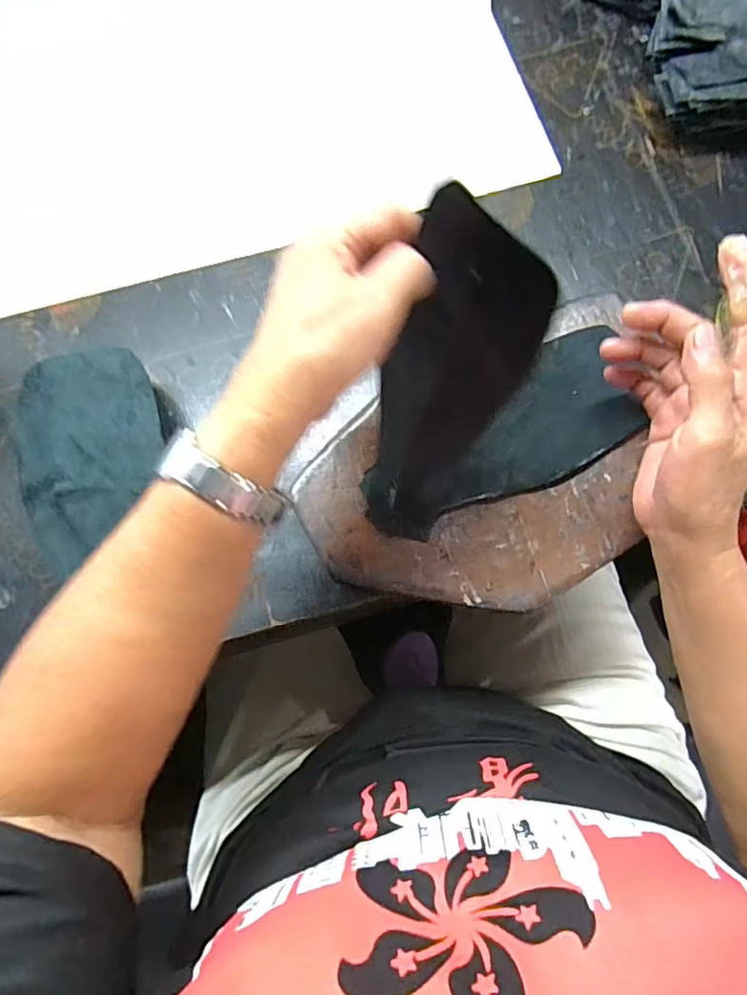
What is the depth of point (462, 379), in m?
0.314
